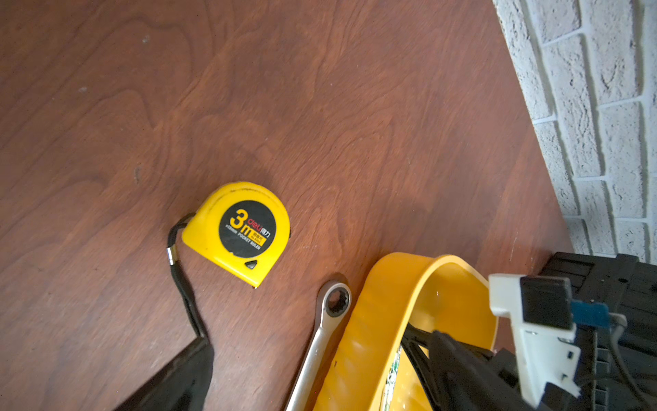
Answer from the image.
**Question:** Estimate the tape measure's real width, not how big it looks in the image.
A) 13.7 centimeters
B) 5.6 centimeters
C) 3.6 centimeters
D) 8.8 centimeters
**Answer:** B) 5.6 centimeters

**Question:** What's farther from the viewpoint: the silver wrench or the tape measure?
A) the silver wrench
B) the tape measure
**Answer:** A) the silver wrench

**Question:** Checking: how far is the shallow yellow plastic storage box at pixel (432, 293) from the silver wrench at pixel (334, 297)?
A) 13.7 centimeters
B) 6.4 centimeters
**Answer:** A) 13.7 centimeters

